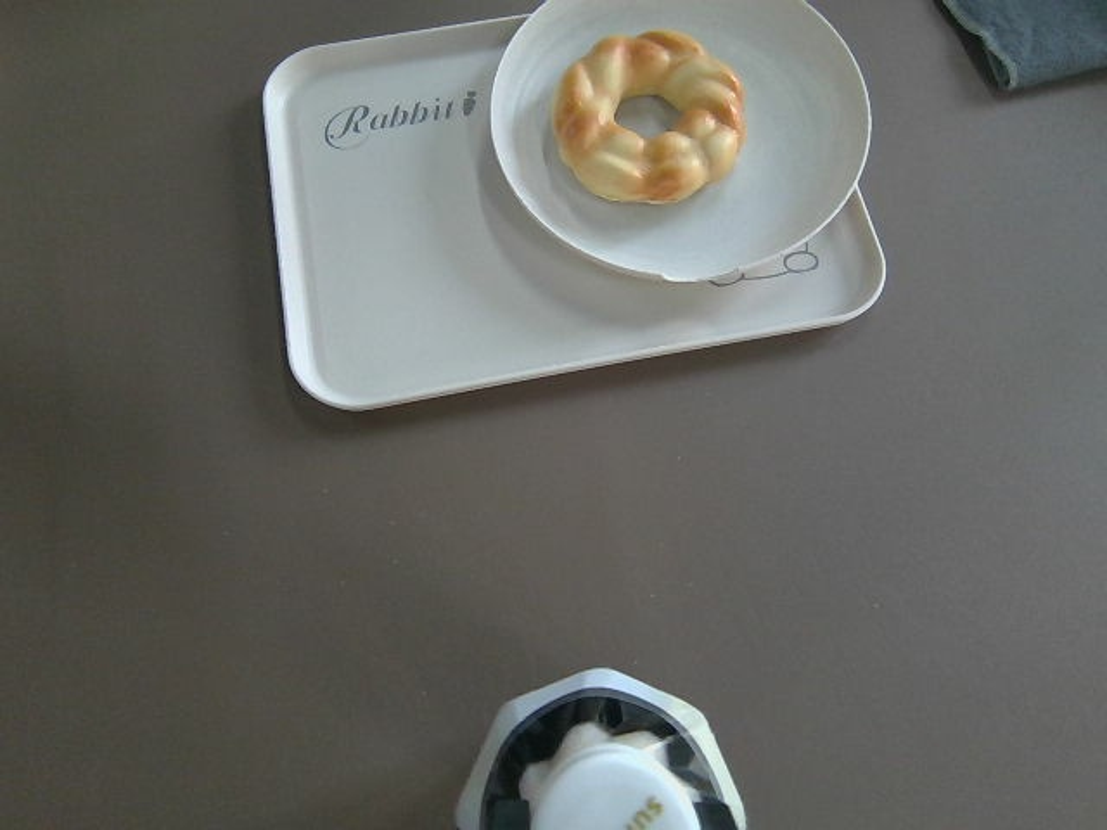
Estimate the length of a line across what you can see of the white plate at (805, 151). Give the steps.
Physical size: about 19.5 cm
Opposite edges: (493, 140), (867, 140)
Size in pixels = 867 - 493 = 374 px
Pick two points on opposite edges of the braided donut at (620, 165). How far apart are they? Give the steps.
Physical size: about 9.9 cm
Opposite edges: (552, 116), (742, 116)
Size in pixels = 742 - 552 = 190 px
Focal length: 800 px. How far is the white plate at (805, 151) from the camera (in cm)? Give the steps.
Distance = focal length * physical size / size in pixels = 800 * 19.5 / 374 = 41.7 cm
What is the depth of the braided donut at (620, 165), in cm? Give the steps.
Distance = focal length * physical size / size in pixels = 800 * 9.9 / 190 = 41.7 cm
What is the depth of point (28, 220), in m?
0.427
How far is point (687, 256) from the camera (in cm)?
42.0
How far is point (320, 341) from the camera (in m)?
0.406
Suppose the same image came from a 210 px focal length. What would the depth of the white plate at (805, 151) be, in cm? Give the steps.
Distance = focal length * physical size / size in pixels = 210 * 19.5 / 374 = 10.9 cm
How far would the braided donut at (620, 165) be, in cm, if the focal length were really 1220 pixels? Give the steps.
Distance = focal length * physical size / size in pixels = 1220 * 9.9 / 190 = 63.6 cm
